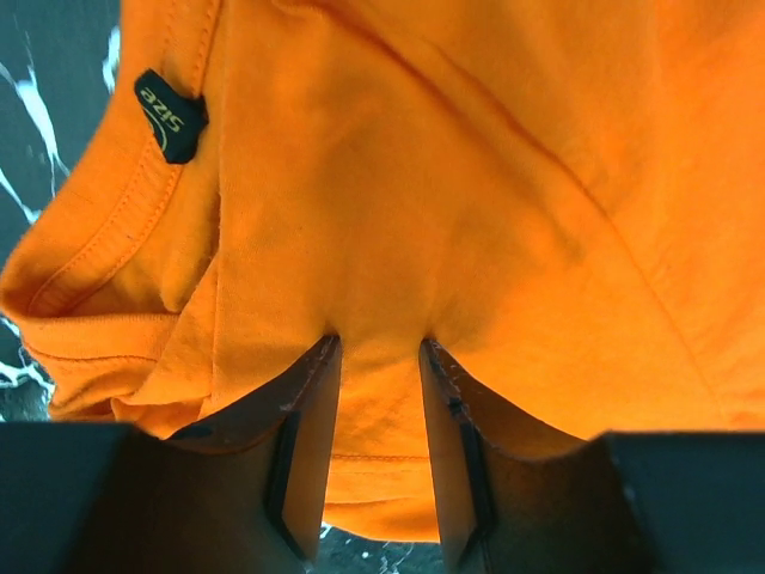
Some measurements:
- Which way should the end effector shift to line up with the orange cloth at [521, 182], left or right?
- Right, as far as I can tell.
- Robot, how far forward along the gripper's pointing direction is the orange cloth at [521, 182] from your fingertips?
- Around 2.2 cm to go.
